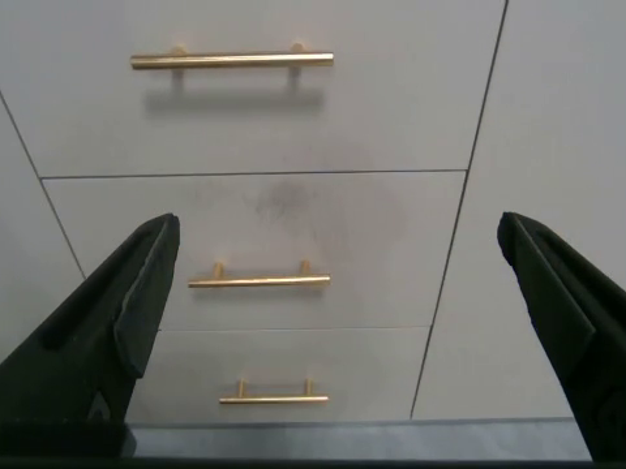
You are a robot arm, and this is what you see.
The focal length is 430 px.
If you measured from the camera, would pixel [355, 328] or pixel [457, 106] be closer?

pixel [457, 106]

How far apart, point to point, are pixel [136, 140] and pixel [355, 328]? (in cm) A rough figure will do. Don't use digits.

thirty-three centimetres

Assess if pixel [417, 206] is at a larger distance from the camera than pixel [157, 137].

yep

Judge whether pixel [502, 106] lies more than 70 centimetres away from the camera.

nope

What's the range from the camera to pixel [136, 140]? (in cm) A rough figure will do. Don't use digits.

thirty-six centimetres

